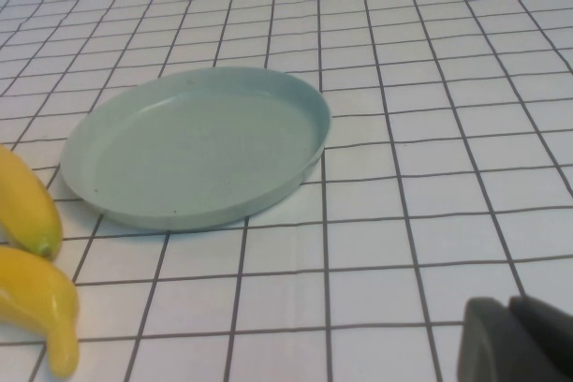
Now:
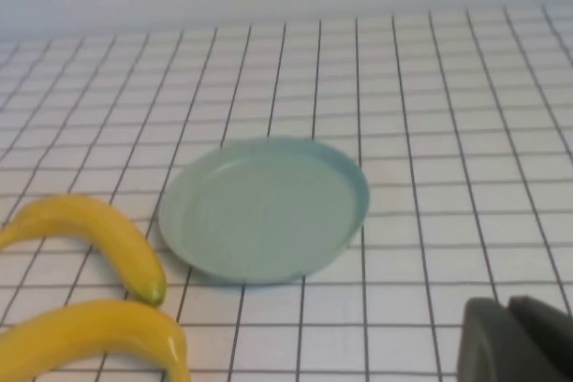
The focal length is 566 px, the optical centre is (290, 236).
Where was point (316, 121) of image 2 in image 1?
[270, 58]
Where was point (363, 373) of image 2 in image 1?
[323, 329]
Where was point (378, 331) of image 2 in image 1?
[344, 277]
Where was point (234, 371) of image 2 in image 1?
[144, 337]
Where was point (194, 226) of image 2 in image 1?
[109, 170]
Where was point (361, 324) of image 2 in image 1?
[321, 269]
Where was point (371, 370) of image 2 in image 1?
[333, 324]
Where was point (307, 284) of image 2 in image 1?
[251, 227]
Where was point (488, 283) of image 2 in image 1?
[486, 213]
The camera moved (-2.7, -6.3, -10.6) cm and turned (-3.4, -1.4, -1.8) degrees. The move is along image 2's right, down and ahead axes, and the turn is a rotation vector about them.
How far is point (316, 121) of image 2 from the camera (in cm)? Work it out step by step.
Match in image 1: (270, 58)
Lens distortion: small
With the camera's turn undone = (270, 58) rotated by (3.4, 1.4, 1.8) degrees = (290, 20)
Disparity in y = 20 - 121 = -101 px
Pixels from centre = 20 - 236 = -216 px
Depth = (focal length * move down - pixels from centre * move ahead) / disparity = (566 * (-6.3) - (-216) * (-10.6)) / (-101) = (-3565.8 - 2289.6) / (-101) = -5855.4 / (-101) = 58.0 cm
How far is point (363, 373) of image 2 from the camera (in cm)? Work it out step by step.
Match in image 1: (323, 329)
Lens distortion: small
With the camera's turn undone = (323, 329) rotated by (3.4, 1.4, 1.8) degrees = (334, 296)
Disparity in y = 296 - 373 = -77 px
Pixels from centre = 296 - 236 = 60 px
Depth = (focal length * move down - pixels from centre * move ahead) / disparity = (566 * (-6.3) - 60 * (-10.6)) / (-77) = (-3565.8 - (-636)) / (-77) = -2929.8 / (-77) = 38.0 cm
